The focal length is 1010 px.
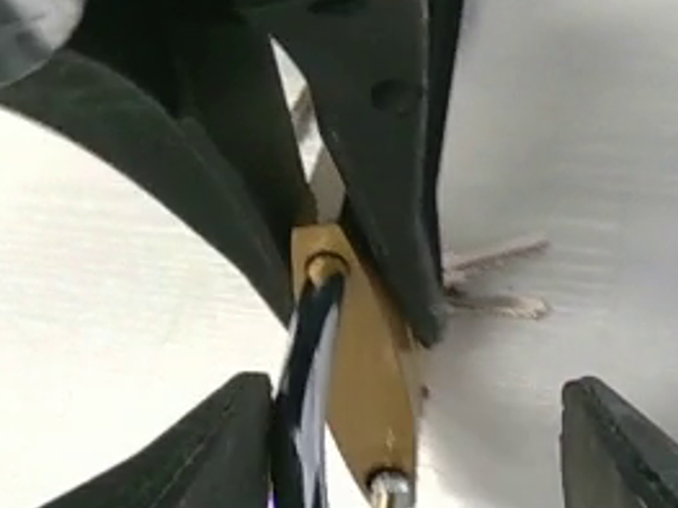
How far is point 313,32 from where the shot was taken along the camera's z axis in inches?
4.90

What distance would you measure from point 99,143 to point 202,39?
24mm

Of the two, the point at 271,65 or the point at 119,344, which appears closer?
the point at 271,65

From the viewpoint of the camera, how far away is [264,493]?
137 millimetres

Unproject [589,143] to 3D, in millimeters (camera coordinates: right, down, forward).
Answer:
(62, -27, 247)

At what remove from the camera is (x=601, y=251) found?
0.241m

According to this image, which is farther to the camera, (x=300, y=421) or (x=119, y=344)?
(x=119, y=344)

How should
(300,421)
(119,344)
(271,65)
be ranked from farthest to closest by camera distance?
(119,344) → (271,65) → (300,421)

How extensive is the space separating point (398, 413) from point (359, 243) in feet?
0.111

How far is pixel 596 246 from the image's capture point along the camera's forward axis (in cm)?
24.2

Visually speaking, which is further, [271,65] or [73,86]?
[271,65]

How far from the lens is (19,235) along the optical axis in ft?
0.930

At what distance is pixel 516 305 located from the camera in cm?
24.4

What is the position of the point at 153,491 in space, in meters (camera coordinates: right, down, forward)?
(-0.018, 0.023, 0.100)

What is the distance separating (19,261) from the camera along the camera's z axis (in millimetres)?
282

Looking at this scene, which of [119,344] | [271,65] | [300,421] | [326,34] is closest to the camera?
[326,34]

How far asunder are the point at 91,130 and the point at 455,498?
0.134 meters

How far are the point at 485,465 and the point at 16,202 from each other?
0.147 meters

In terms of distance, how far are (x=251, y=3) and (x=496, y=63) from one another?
15.3 cm

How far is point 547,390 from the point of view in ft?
0.780

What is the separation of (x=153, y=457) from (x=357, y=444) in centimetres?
7.9

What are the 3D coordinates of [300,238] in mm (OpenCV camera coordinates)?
(-6, -3, 180)

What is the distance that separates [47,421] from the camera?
0.886 feet
